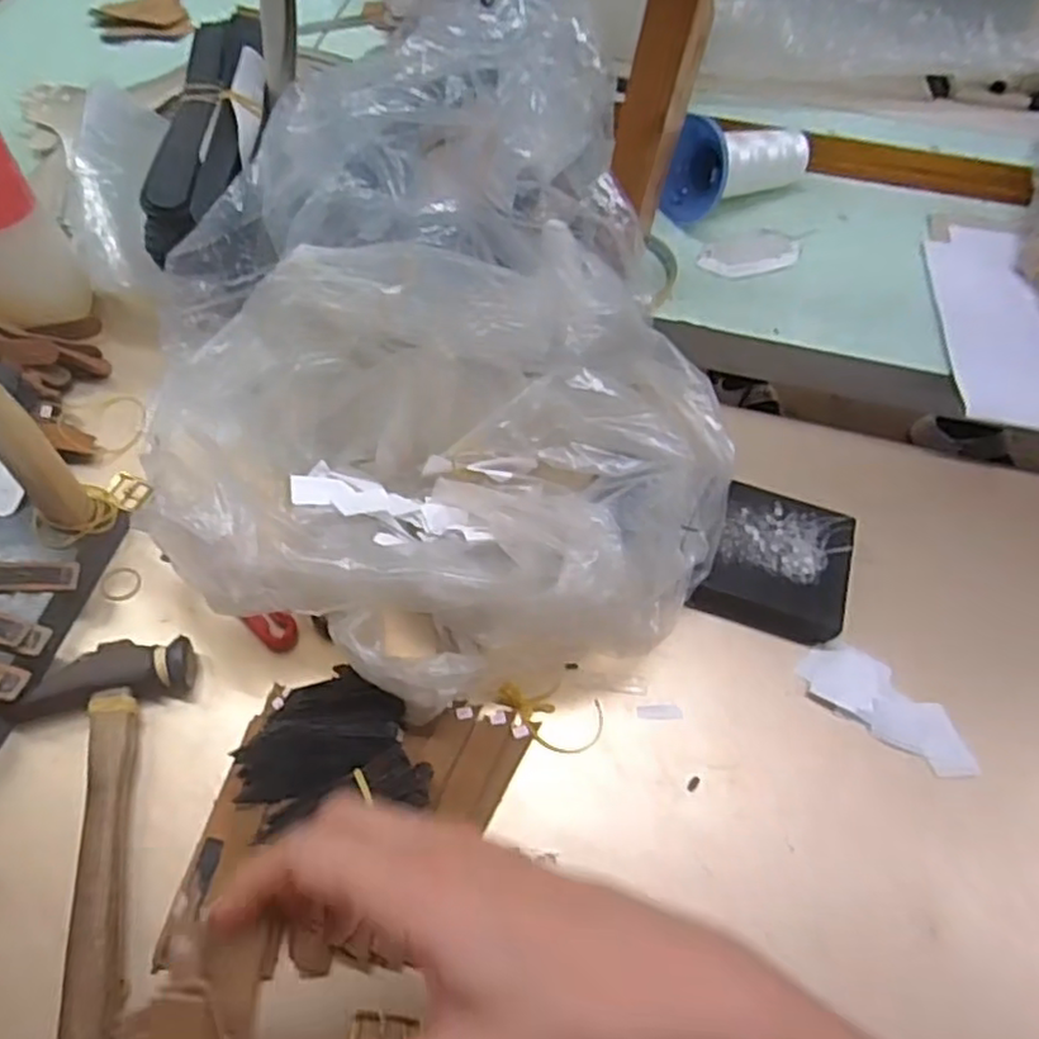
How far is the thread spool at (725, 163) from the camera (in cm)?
56.9
